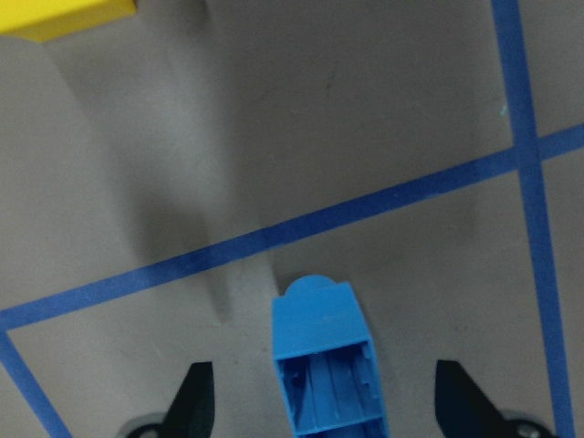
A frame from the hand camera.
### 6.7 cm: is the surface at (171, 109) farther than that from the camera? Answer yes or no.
yes

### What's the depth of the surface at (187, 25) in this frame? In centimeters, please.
15.2 cm

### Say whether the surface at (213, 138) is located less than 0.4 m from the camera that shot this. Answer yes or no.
yes

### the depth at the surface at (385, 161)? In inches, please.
6.7 in

